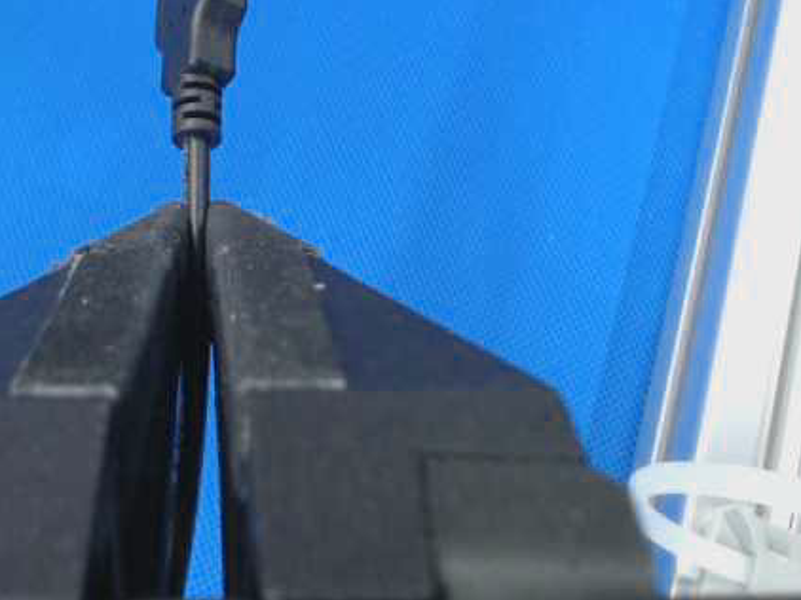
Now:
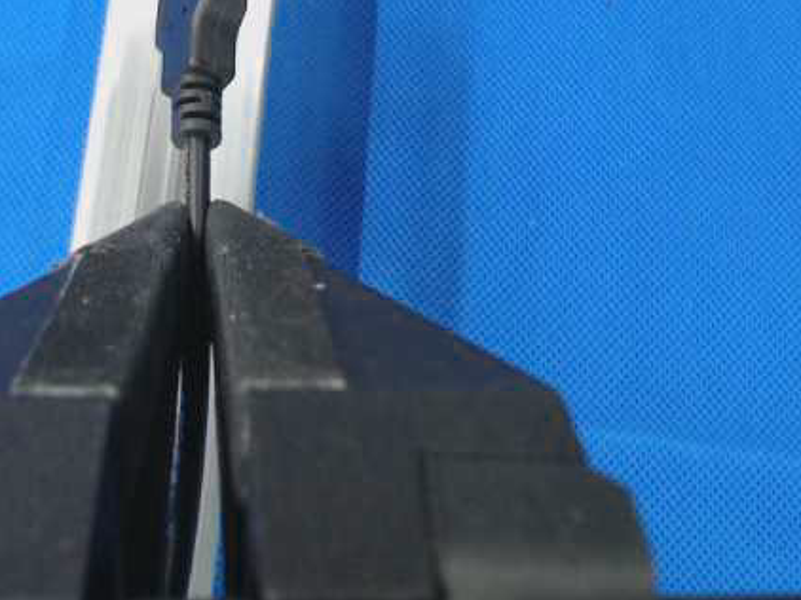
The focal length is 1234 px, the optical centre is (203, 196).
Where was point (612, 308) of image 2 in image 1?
out of view
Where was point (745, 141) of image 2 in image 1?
out of view
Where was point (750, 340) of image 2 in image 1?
out of view
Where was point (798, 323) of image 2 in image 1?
out of view
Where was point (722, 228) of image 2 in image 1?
out of view
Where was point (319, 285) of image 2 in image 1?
on the gripper
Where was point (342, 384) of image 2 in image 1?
on the gripper
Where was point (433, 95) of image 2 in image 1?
out of view
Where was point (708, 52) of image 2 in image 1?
out of view
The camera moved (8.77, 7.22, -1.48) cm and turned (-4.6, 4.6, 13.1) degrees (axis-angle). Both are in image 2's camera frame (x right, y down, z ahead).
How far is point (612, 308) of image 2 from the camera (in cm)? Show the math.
Same point in image 1: out of view, so can't triangulate
Depth ≈ 22.2 cm
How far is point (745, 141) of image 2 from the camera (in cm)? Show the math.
Same point in image 1: out of view, so can't triangulate
Depth ≈ 23.4 cm
